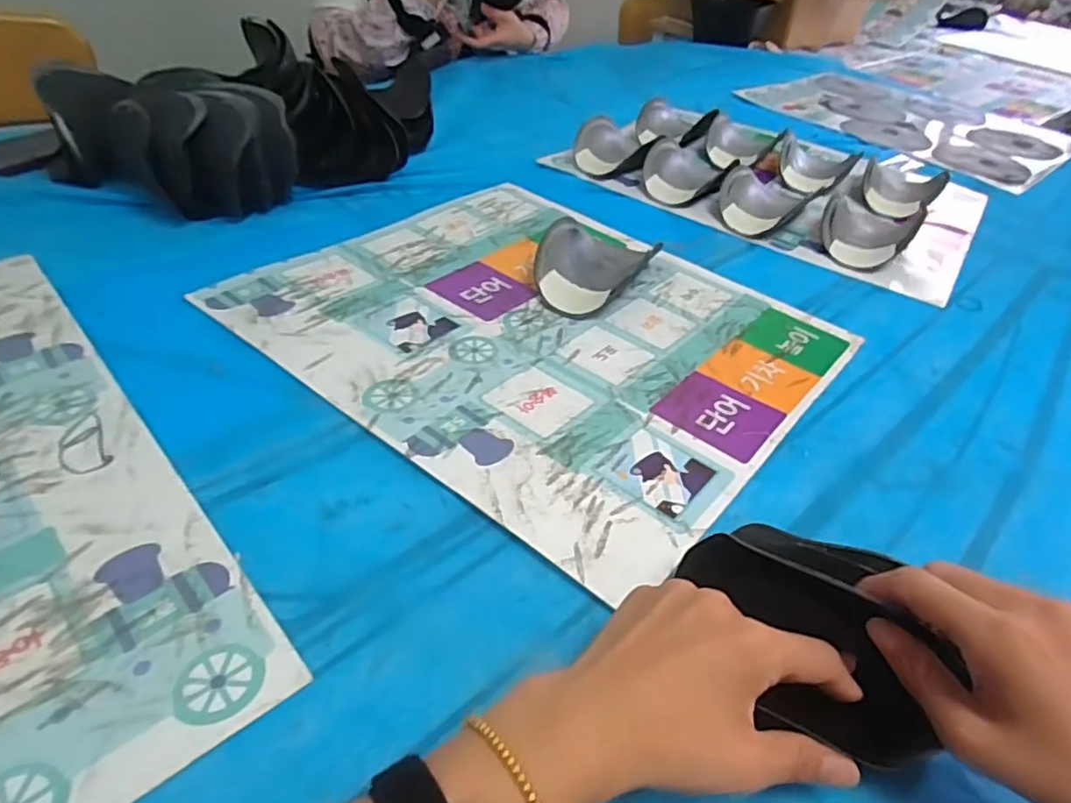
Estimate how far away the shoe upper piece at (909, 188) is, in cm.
85.5
